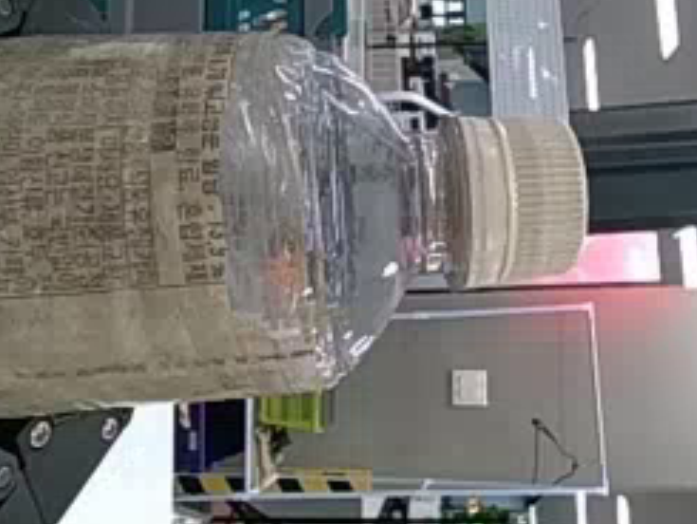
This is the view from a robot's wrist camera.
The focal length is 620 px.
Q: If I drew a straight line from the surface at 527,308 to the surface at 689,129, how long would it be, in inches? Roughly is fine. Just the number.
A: 35
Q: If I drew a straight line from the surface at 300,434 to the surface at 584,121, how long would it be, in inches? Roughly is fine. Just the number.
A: 59
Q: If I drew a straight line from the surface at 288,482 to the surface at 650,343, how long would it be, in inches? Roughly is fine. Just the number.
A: 55
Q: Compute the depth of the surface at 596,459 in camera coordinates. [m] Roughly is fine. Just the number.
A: 2.09
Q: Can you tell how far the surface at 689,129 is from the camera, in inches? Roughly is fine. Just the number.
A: 59
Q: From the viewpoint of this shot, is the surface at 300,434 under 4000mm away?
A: Yep
